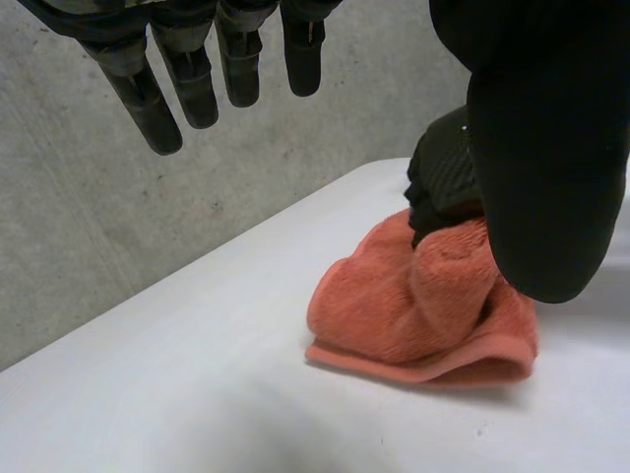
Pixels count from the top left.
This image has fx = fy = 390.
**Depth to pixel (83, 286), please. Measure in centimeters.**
~63 centimeters

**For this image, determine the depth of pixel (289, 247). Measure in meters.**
~0.62 meters

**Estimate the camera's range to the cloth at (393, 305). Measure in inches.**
~11 inches

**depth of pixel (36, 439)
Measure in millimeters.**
~374 millimeters

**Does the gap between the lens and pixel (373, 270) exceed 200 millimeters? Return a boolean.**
true

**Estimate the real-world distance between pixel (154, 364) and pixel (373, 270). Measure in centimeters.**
~28 centimeters

